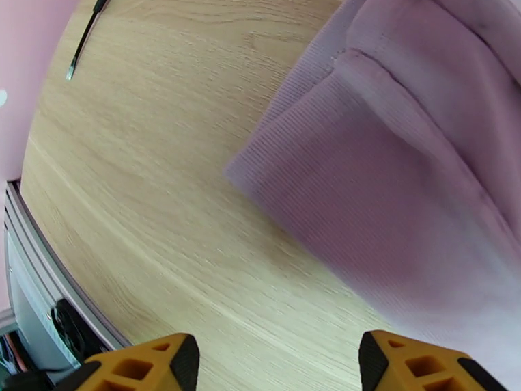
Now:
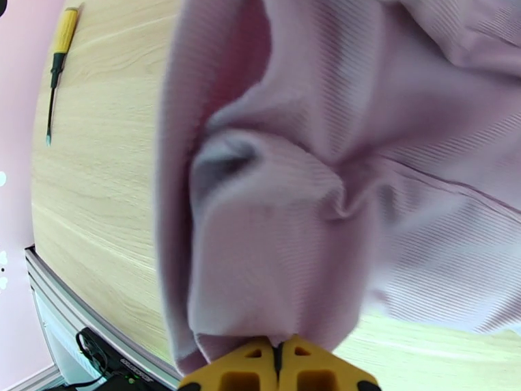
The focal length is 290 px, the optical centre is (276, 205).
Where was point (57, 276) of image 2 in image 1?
[40, 231]
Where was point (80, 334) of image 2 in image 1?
[56, 307]
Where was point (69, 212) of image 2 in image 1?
[76, 170]
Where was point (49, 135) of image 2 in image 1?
[73, 66]
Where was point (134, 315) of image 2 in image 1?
[136, 315]
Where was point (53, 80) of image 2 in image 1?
[99, 2]
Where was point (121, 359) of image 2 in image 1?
[101, 346]
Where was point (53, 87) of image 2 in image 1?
[96, 10]
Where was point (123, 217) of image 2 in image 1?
[156, 210]
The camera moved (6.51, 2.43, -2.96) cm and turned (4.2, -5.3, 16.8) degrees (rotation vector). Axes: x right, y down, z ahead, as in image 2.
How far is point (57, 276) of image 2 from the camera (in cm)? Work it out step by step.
Match in image 1: (40, 231)
Lens distortion: too large to triangulate
Estimated depth ≈ 27.2 cm
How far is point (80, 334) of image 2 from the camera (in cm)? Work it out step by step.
Match in image 1: (56, 307)
Lens distortion: too large to triangulate
Estimated depth ≈ 24.6 cm
